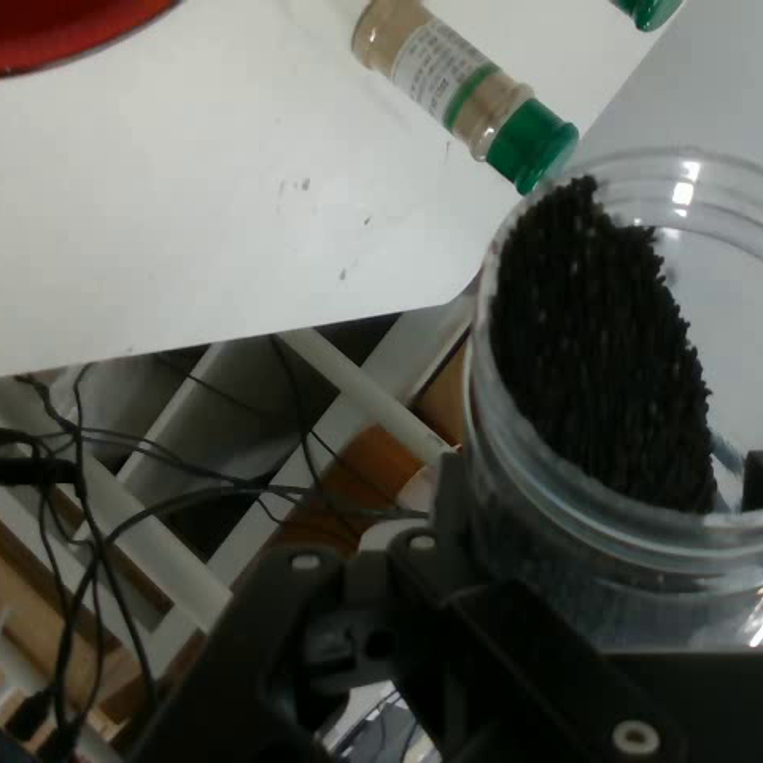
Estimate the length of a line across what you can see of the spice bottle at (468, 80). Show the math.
True size ~ 3.2 cm
Opposite edges: (437, 118), (487, 58)
Size in pixels = sqrt((487 - 437)**2 + (118 - 58)**2) = 78 px
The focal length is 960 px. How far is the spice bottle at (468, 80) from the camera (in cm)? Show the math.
Distance from the camera = focal length * true size / size in pixels = 960 * 3.2 / 78 = 39.4 cm
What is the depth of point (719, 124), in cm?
89.4
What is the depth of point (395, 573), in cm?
14.2
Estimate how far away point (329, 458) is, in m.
1.319
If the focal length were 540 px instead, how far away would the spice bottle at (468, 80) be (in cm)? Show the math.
Distance from the camera = focal length * true size / size in pixels = 540 * 3.2 / 78 = 22.2 cm
